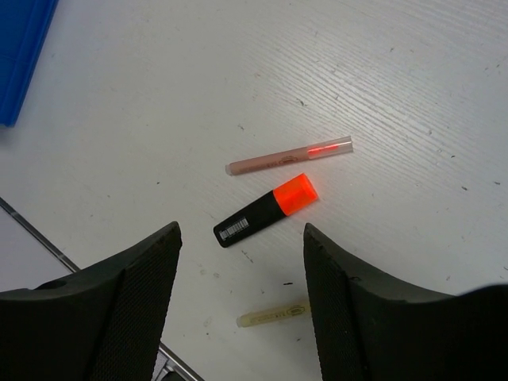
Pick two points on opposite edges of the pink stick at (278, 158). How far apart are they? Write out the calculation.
Physical size ≈ 11.9 cm
Endpoints: (226, 169), (352, 143)
Apparent size = √((352 - 226)² + (169 - 143)²) = 129 px
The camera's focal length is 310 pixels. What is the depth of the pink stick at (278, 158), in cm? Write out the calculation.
Depth = focal length · physical size / apparent size = 310 · 11.9 / 129 = 28.6 cm
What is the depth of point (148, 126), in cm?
33.5
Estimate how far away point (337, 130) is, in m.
0.27
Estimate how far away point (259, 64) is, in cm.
29.2
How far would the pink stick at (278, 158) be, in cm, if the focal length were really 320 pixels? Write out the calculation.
Depth = focal length · physical size / apparent size = 320 · 11.9 / 129 = 29.5 cm
